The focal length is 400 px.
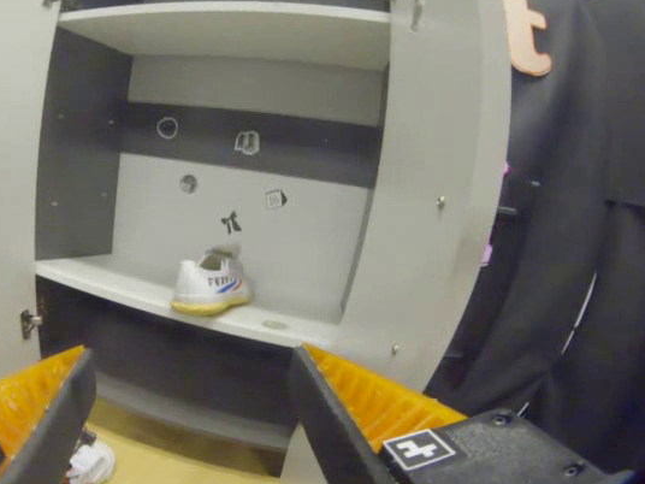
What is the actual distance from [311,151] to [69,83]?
1.423 feet

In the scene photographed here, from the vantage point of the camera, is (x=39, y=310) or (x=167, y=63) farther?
(x=167, y=63)

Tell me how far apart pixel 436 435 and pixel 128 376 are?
2.051 ft

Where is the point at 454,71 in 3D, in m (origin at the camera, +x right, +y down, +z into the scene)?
(0.088, -0.108, 0.204)

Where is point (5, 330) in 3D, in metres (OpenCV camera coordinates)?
(-0.460, 0.173, 0.427)

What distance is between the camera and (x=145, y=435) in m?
0.563

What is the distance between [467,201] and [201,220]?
2.007ft

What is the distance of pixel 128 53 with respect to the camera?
59.8 centimetres

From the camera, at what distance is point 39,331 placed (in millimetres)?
513

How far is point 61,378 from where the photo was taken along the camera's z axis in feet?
0.349

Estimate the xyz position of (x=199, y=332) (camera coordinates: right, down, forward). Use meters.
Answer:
(-0.252, 0.226, 0.779)

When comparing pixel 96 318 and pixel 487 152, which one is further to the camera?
pixel 96 318

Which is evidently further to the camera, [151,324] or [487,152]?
[151,324]

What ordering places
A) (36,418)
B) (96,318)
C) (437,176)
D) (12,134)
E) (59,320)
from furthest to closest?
(96,318), (59,320), (12,134), (437,176), (36,418)

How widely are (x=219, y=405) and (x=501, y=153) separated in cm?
57.5

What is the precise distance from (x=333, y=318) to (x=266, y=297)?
0.456 ft

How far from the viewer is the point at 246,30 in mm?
455

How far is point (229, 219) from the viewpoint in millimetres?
712

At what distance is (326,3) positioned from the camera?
1.954 ft

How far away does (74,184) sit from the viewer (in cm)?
54.5

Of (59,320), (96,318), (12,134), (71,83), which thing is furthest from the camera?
(96,318)

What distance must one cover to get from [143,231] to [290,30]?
0.530 metres

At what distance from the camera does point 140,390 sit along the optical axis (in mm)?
540
